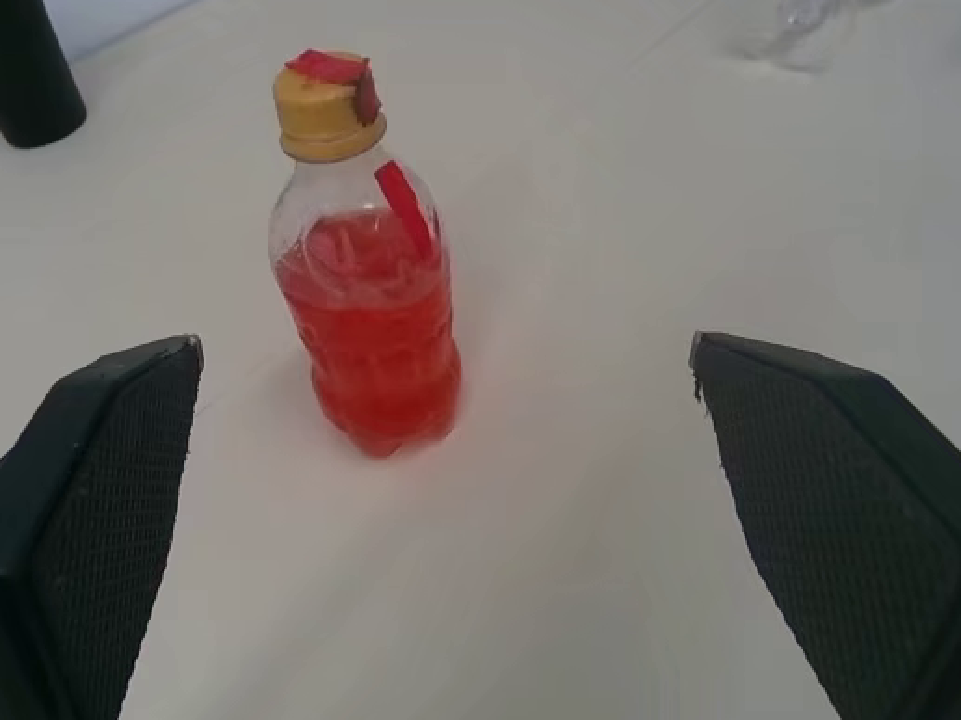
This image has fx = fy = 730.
What's the bottle located at (x=355, y=240)'s width?
5.5 centimetres
What's the camera depth reading for the bottle located at (x=355, y=240)?
21.8 centimetres
